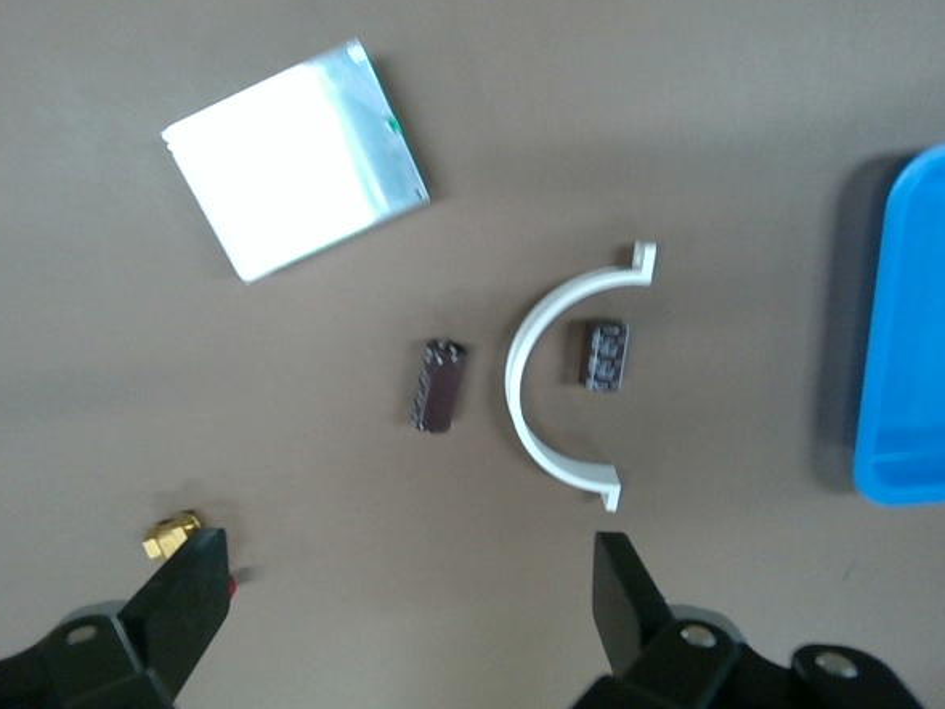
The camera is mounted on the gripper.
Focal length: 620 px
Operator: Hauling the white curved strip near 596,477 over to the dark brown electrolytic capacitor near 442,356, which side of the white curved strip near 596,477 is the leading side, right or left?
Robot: left
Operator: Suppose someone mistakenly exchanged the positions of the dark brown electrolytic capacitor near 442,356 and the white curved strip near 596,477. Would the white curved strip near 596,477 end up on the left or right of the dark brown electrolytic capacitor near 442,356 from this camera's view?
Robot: left
